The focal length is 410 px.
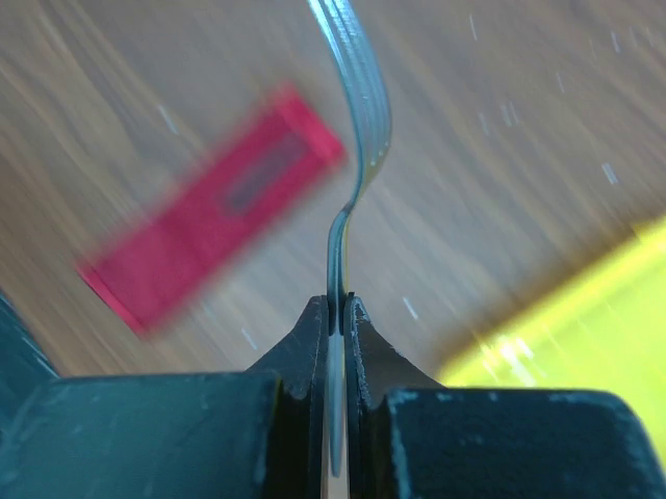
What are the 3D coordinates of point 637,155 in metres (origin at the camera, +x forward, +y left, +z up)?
(0.328, -0.240, 0.082)

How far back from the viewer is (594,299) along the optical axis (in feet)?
1.064

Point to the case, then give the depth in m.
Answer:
(208, 230), 0.344 m

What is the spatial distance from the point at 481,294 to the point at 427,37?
22.5 cm

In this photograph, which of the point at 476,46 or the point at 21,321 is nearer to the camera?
the point at 476,46

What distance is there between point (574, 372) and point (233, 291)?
0.947 ft

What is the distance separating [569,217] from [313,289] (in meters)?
0.219

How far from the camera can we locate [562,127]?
33.5cm

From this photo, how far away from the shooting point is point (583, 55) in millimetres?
337

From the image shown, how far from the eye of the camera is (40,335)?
1.224 ft

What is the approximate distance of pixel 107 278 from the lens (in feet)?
1.191

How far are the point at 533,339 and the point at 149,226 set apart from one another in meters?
0.339

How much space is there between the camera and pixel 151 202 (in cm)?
36.9

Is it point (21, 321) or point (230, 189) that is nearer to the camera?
point (230, 189)

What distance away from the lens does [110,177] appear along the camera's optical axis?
374mm

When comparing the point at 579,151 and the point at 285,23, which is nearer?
the point at 579,151

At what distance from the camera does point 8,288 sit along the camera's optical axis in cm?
37.9

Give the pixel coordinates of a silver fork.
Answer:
(359, 124)

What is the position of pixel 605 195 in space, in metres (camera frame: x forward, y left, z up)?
(0.329, -0.214, 0.049)
